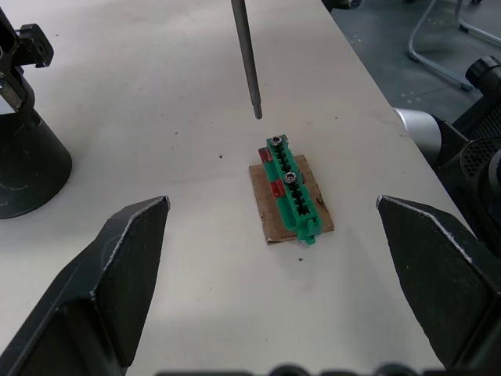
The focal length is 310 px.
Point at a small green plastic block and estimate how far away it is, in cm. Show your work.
Location: (298, 211)
Edges: (275, 197), (304, 185)
Apparent size = sqrt((304 - 275)**2 + (197 - 185)**2) = 31 px
True size ~ 1.3 cm
Distance = focal length * true size / apparent size = 310 * 1.3 / 31 = 13.0 cm
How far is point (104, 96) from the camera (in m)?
0.185
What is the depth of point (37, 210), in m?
0.141
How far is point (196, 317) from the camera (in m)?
0.111
